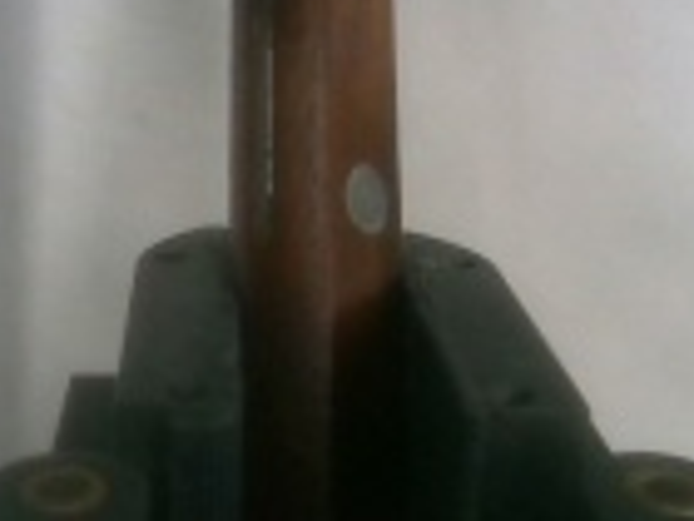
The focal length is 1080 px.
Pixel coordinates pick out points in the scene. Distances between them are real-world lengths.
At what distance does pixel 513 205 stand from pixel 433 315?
0.10 meters

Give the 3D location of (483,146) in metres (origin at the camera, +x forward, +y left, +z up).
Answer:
(0.175, -0.021, 0.018)

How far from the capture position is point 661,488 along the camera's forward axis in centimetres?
6.6

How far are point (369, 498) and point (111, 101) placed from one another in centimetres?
8.0

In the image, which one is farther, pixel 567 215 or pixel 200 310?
pixel 567 215

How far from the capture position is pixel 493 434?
0.217 feet

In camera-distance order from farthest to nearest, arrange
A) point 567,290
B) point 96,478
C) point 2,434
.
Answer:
point 567,290
point 2,434
point 96,478

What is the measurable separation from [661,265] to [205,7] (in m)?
0.09

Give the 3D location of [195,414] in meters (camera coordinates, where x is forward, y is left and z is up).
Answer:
(0.064, 0.009, -0.009)

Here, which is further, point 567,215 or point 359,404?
point 567,215

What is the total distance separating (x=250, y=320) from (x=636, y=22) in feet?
0.48

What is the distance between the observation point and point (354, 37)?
0.08 meters

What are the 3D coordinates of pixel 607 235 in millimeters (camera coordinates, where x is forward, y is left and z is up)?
(186, -43, 4)

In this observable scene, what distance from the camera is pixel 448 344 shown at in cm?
7.5

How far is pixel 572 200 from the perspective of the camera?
0.18 meters

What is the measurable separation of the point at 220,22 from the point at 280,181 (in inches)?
3.13

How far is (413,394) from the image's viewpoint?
0.08 m

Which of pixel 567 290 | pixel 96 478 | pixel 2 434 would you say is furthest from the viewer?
pixel 567 290

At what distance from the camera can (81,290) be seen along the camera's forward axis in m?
0.13

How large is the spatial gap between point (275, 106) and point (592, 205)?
0.381ft

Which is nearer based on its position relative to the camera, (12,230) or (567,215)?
(12,230)

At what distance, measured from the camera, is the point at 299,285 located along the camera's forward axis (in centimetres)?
7.6

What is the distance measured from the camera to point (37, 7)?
0.443 ft
